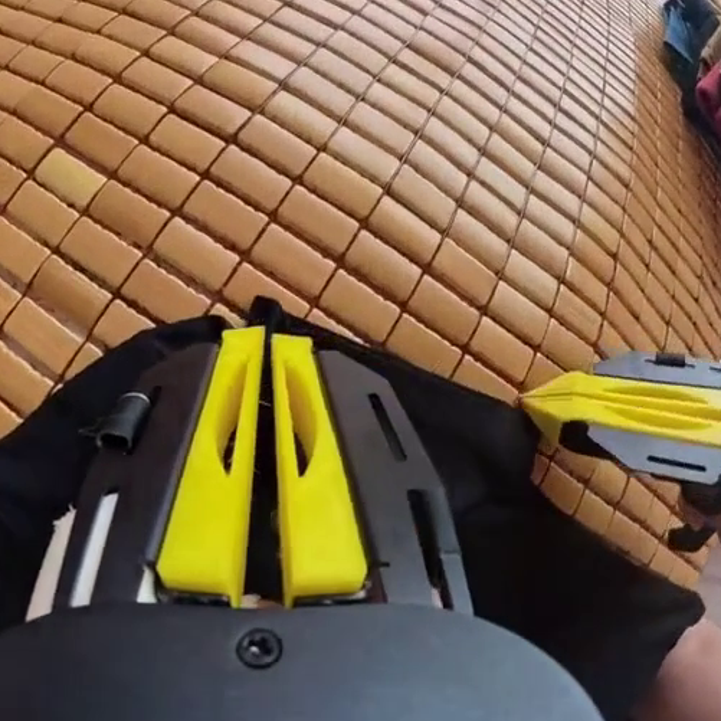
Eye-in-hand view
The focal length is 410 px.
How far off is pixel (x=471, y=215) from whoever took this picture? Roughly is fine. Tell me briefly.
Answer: 23 centimetres.
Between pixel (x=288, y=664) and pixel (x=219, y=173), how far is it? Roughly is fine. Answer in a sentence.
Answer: I get 20 centimetres.
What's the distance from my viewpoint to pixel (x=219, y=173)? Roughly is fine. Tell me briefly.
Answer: Roughly 18 centimetres from the viewpoint.
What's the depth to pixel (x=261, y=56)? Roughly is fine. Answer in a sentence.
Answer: Its depth is about 20 centimetres.
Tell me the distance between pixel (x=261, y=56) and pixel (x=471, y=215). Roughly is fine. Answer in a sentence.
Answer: I'd say 16 centimetres.
